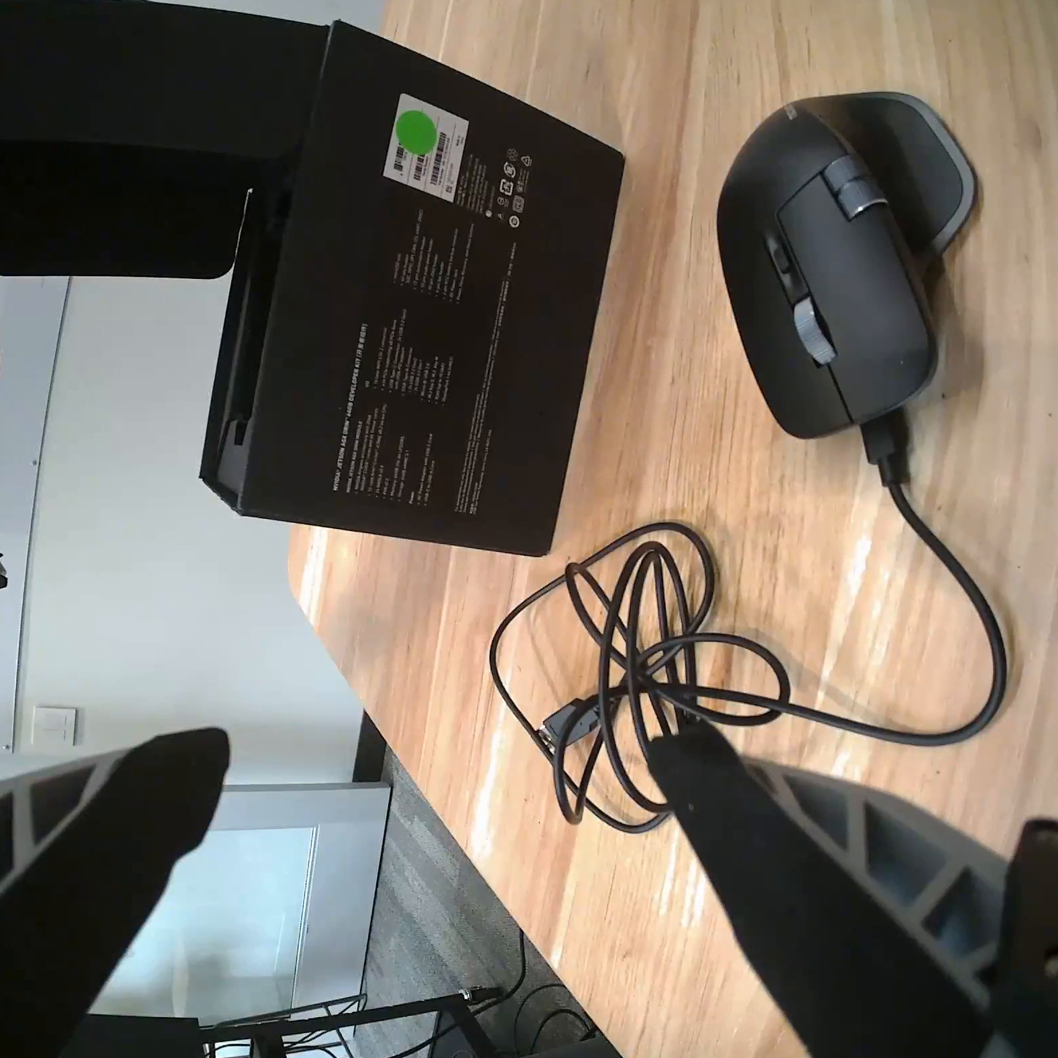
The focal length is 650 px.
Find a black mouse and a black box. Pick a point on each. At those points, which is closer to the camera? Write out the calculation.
Black mouse: at (815, 248), depth ~ 16.6 cm
Black box: at (416, 304), depth ~ 27.7 cm
Depths: 16.6 < 27.7
Closer: black mouse
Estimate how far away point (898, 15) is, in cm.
17.3
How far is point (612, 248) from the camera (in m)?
0.310
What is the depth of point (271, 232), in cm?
38.7
